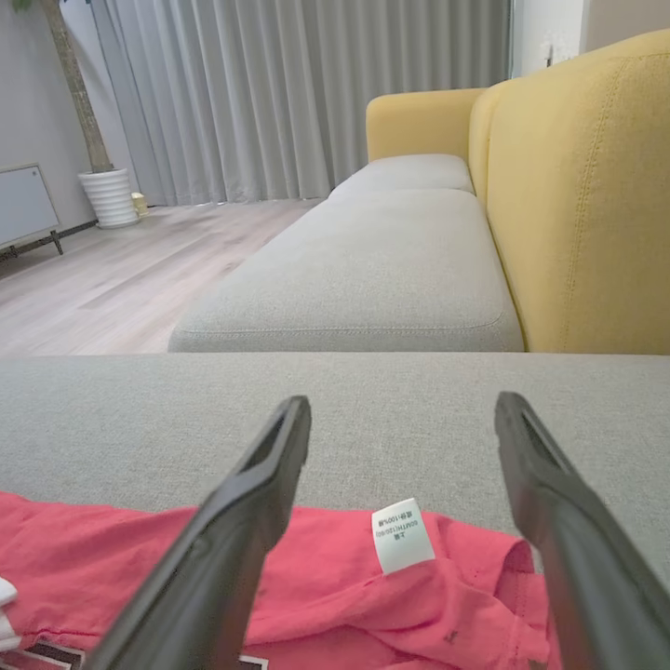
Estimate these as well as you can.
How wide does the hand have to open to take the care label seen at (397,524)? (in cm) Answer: Approximately 2.5 centimeters.
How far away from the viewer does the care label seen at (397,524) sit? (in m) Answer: Roughly 0.220 meters from the viewpoint.
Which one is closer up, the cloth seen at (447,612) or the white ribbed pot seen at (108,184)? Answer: The cloth, I think.
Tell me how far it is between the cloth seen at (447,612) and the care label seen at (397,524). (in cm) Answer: Somewhere around 4.5 centimeters.
